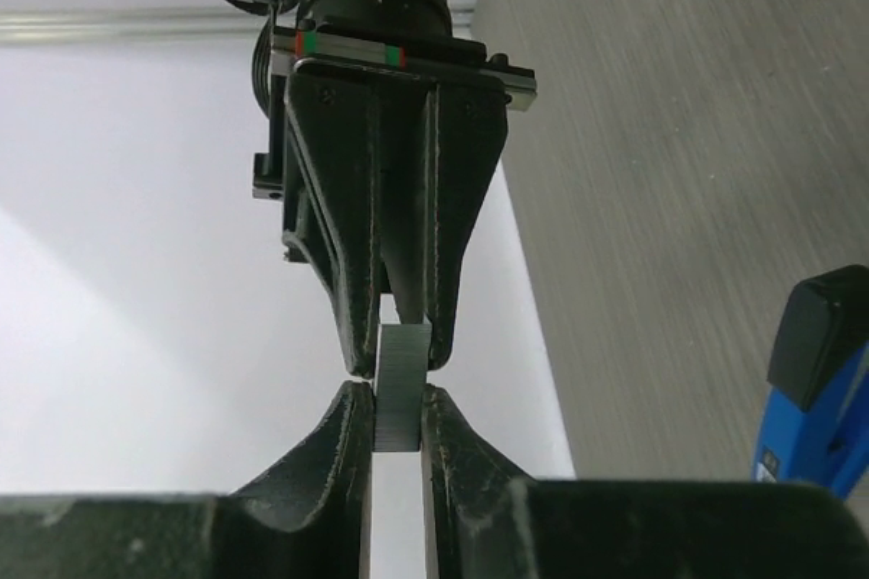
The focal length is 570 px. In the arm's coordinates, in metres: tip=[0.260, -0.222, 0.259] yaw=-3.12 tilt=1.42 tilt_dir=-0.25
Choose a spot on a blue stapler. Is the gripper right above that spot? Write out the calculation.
Blue stapler: pixel (816, 388)
Where the gripper would land: right of the image
Offset right in the image ≈ -0.043 m
Offset up in the image ≈ -0.060 m
Image right, in the arm's axes = (cos(yaw), sin(yaw)) = (cos(-3.12), sin(-3.12)) = (-1.000, -0.022)
Image up, in the arm's axes = (-sin(yaw), cos(yaw)) = (0.022, -1.000)
Move = offset right × image right + offset up × image up = -0.043 × (-1.000, -0.022) + (-0.060) × (0.022, -1.000) = (0.042, 0.061) m
New position = tip + move = (0.260, -0.222) + (0.042, 0.061) = (0.302, -0.161) m
Length of the move = √(0.042² + 0.061²) = 0.074 m
Lined up (within 0.02 m)? 0.074 ≥ 0.02, so no
